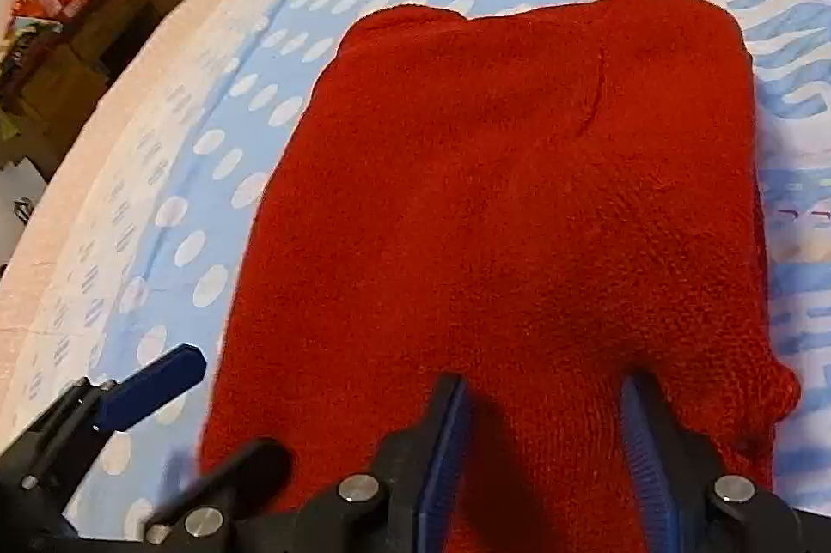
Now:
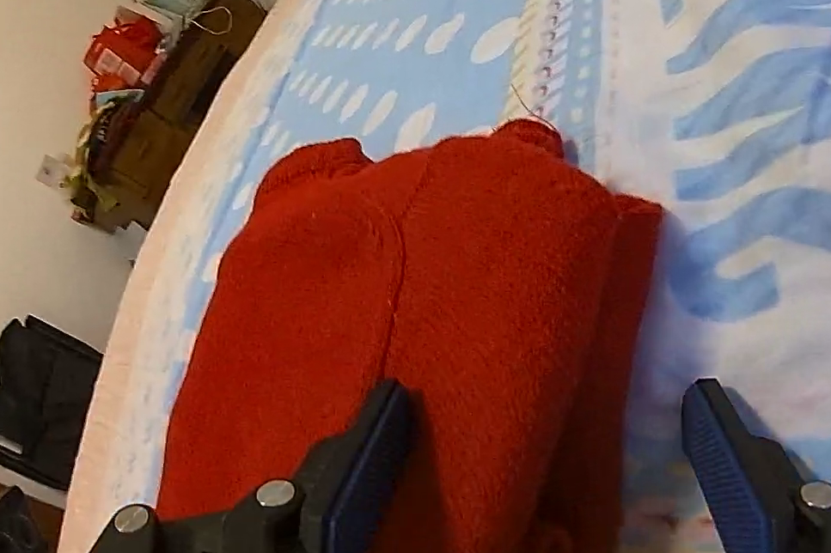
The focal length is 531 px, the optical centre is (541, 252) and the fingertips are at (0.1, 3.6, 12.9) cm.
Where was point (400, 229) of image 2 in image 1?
[598, 39]
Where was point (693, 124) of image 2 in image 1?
[752, 34]
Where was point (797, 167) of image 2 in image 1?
[828, 51]
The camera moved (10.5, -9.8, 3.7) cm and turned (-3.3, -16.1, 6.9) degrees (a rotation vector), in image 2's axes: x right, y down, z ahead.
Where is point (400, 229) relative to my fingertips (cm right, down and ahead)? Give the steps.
In image 1: (598, 39)
Lens distortion: small
Corrected for the turn = (598, 39) rotated by (3.3, 16.1, -6.9) degrees = (730, -29)
Parallax in x = 730 − 400 = 330 px
Pixels from centre = 730 − 541 = 189 px
Depth = (focal length × move right − pixels from centre × move ahead) / parallax = (531 × 10.5 − 189 × 3.7) / 330 = (5575.5 − 699.3) / 330 = 4876.2 / 330 = 14.8 cm
Right of the camera = (x − centre x) × depth / focal length = (400 − 541) × 14.8 / 531 = -3.9 cm
Down from the camera = (y − centre y) × depth / focal length = (229 − 252) × 14.8 / 531 = -0.6 cm
From the fingertips = (right, down, depth) − fingertips = (-3.9, -0.6, 14.8) − (0.1, 3.6, 12.9) = (-4.0, -4.2, 1.9) cm
Between the fingers? no
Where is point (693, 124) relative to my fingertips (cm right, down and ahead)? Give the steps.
In image 1: (752, 34)
Lens distortion: too large to triangulate
Estimated depth ≈ 14.9 cm
Right of the camera ≈ 4.5 cm
Down from the camera ≈ -3.8 cm
From the fingertips = (right, down, depth) − fingertips = (4.5, -3.8, 14.9) − (0.1, 3.6, 12.9) = (4.4, -7.4, 2.0) cm
Between the fingers? no
